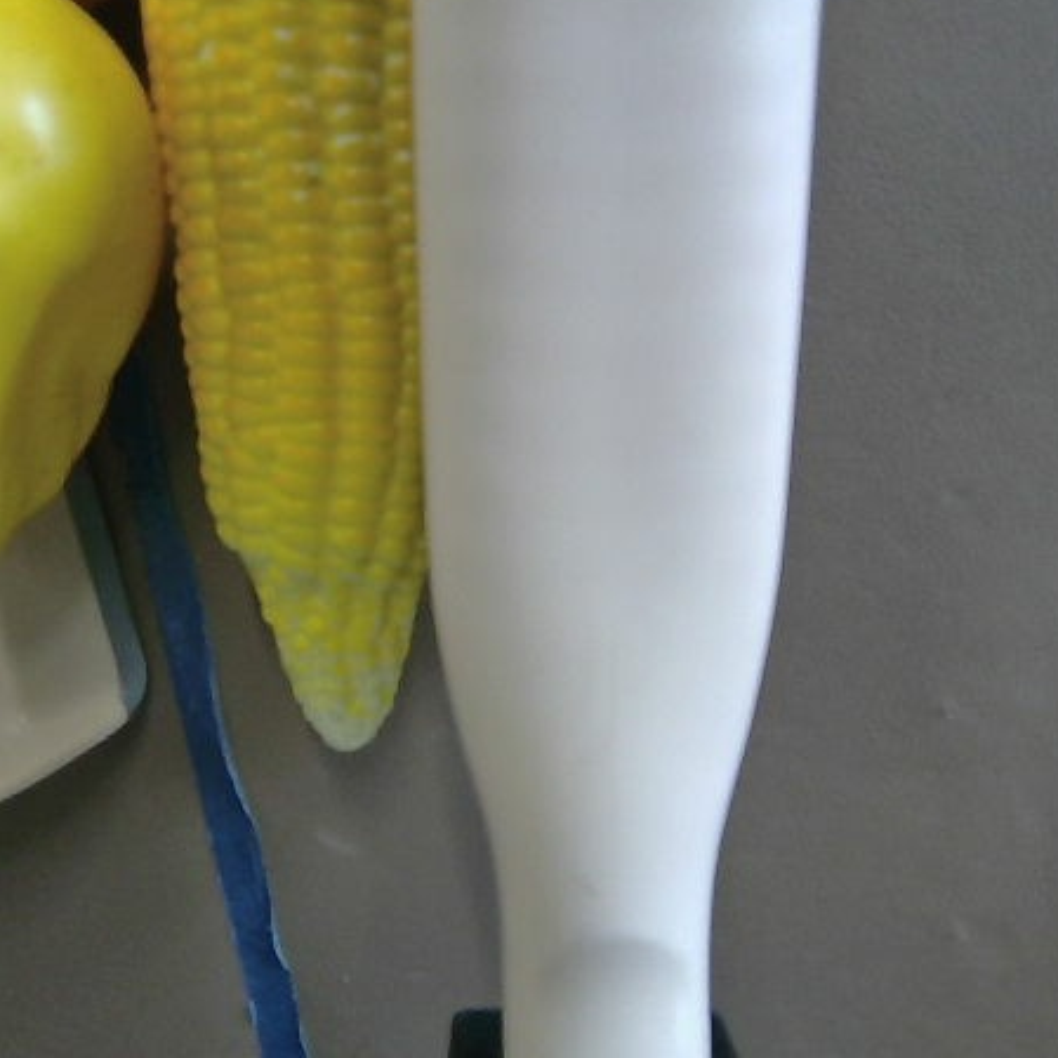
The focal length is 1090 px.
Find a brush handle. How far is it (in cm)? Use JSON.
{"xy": [616, 74], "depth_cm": 9.0}
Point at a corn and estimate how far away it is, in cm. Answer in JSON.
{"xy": [276, 27], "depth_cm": 13.1}
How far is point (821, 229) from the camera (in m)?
0.173
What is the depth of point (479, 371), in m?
0.099
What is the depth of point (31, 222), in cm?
13.1
